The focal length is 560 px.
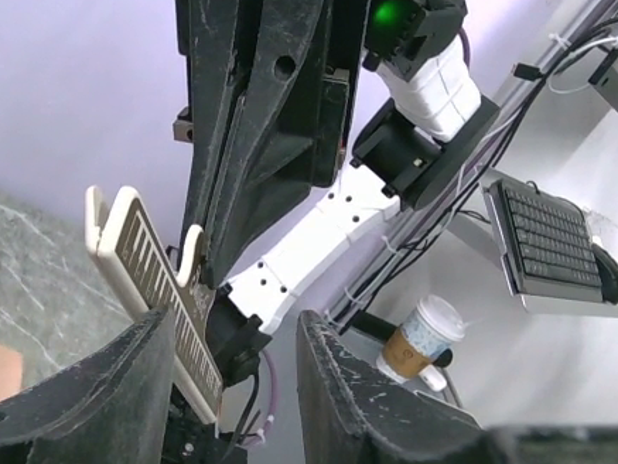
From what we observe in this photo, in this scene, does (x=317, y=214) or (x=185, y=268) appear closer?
(x=185, y=268)

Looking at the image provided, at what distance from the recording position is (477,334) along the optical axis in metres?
1.147

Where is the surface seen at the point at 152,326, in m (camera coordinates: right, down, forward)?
(-0.036, 0.021, 0.122)

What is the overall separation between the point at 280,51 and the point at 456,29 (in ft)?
0.611

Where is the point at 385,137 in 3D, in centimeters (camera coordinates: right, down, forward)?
(7.3, -9.2, 55.4)

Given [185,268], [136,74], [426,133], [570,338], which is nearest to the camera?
[185,268]

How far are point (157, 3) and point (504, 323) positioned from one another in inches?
34.43

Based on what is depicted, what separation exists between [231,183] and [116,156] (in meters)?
0.641

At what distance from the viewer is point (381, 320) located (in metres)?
1.022

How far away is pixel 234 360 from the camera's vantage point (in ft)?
1.789

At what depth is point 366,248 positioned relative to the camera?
0.896 m

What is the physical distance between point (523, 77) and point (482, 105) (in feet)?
0.630

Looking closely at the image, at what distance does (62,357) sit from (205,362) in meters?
0.447

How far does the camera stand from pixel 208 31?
19.4 centimetres

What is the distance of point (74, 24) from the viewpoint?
67.8 centimetres

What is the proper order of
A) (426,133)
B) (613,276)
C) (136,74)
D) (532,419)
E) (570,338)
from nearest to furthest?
(426,133), (136,74), (613,276), (570,338), (532,419)

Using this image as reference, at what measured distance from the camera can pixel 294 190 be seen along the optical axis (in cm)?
23.6

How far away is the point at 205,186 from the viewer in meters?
0.187

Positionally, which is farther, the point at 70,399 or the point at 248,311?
the point at 248,311

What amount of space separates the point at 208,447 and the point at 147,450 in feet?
1.669

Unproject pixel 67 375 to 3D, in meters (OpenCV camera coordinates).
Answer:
(-0.042, 0.025, 0.091)

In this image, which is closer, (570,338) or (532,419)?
(570,338)

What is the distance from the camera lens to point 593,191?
3.329ft
